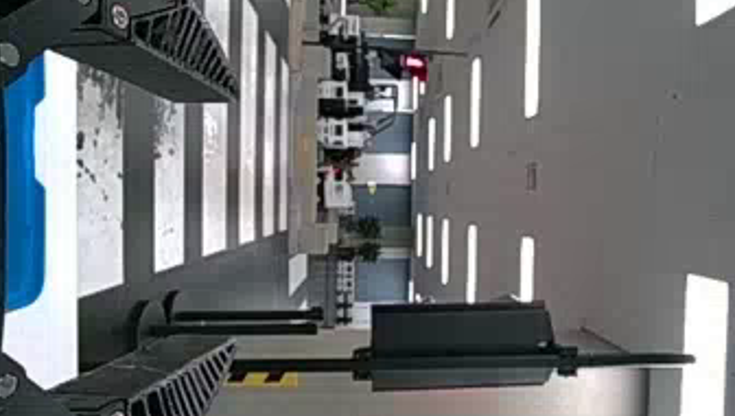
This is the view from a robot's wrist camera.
Query: Can you tell how far the spot at [556, 393] is from the camera, in meters? Answer in JSON.
Result: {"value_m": 2.5}
Query: Can you tell how far the spot at [631, 226] is from the camera, in meters? Answer in JSON.
Result: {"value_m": 2.7}
Query: Can you tell how far the spot at [585, 64] is from the camera, in meters? Answer in JSON.
Result: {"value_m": 3.4}
Query: Can you tell how far the spot at [92, 281] is from the camera, in meters? Answer in JSON.
Result: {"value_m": 2.1}
Query: Can you tell how far the spot at [320, 206] is from the camera, in meters? Answer in JSON.
Result: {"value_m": 9.7}
